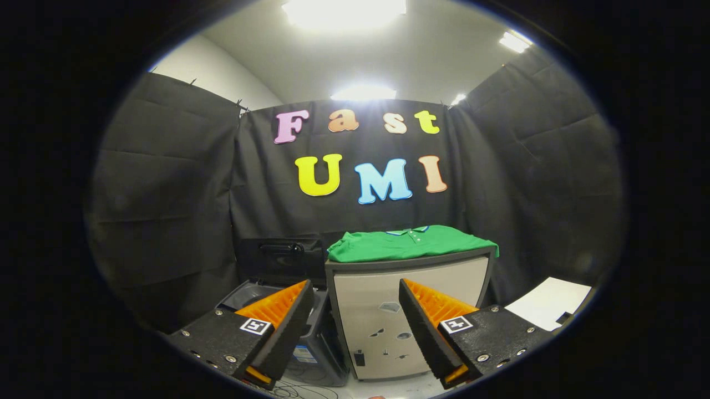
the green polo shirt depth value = 45.2 cm
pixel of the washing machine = no washing machine visible
